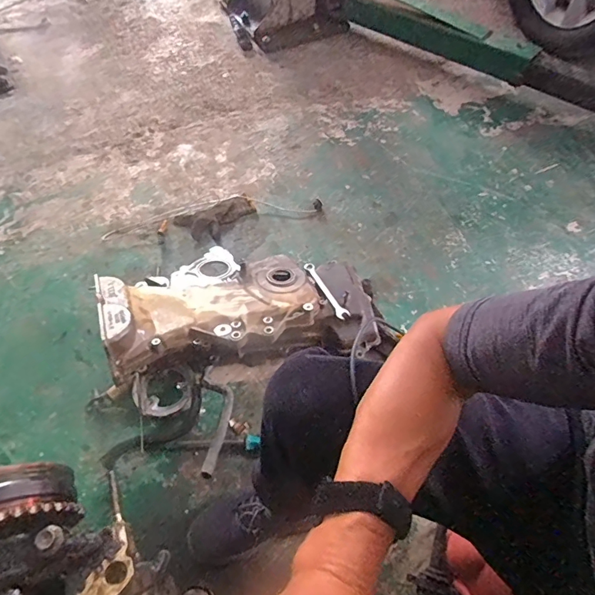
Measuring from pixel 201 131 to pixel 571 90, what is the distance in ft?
3.377

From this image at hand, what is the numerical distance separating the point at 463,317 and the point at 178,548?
23.69 inches

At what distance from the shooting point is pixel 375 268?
100.1 centimetres

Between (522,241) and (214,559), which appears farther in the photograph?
(522,241)

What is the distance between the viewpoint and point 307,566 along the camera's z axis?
28.7 cm

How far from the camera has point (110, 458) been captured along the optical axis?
77.8cm

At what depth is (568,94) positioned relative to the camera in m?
1.228

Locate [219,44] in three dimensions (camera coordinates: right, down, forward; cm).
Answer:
(-25.9, -84.1, 146.5)

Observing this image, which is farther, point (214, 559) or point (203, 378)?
point (203, 378)

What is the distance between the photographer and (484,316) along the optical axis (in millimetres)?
329

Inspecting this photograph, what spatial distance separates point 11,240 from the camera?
1.033 m

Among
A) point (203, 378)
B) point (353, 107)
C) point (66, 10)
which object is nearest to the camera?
point (203, 378)

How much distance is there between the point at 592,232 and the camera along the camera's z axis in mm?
1054

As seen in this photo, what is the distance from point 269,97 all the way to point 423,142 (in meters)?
0.467

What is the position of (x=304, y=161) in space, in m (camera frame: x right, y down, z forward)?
(0.020, -0.362, 1.175)

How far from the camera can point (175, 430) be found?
31.98 inches

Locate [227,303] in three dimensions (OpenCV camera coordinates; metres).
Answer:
(-0.129, 0.011, 0.805)

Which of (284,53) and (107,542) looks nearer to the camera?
(107,542)

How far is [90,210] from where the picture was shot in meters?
1.088

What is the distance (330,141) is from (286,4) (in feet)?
1.885

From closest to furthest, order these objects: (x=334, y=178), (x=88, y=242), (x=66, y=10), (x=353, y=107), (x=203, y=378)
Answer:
(x=203, y=378) → (x=88, y=242) → (x=334, y=178) → (x=353, y=107) → (x=66, y=10)

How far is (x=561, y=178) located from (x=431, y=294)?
1.713 feet

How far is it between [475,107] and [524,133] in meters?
0.157
